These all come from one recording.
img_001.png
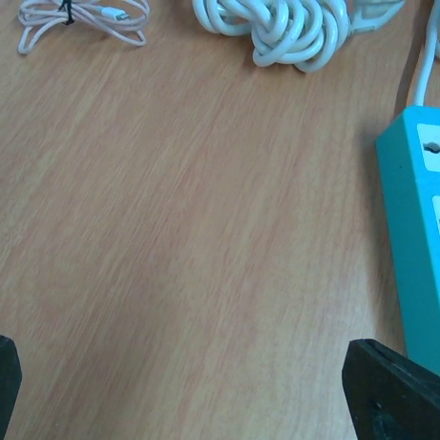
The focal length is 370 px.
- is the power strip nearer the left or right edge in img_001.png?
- right
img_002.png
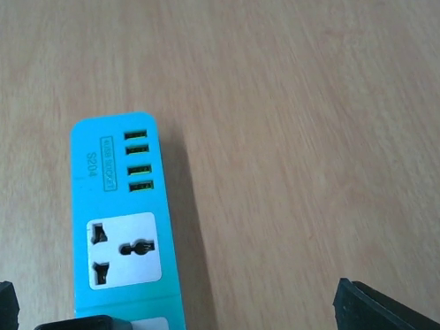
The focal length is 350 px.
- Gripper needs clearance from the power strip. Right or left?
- right
